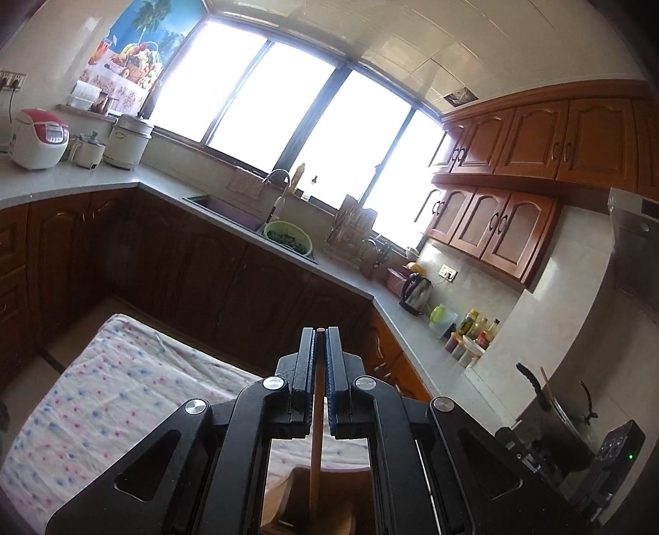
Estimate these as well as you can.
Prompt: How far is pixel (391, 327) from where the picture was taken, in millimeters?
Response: roughly 1078 millimeters

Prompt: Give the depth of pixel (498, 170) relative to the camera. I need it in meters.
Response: roughly 0.975 meters

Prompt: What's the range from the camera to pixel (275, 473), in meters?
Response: roughly 0.282 meters

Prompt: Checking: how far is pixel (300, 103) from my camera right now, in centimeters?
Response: roughly 167.9 centimeters

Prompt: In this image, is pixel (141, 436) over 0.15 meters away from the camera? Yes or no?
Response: yes

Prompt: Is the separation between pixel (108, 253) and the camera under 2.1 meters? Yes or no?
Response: yes

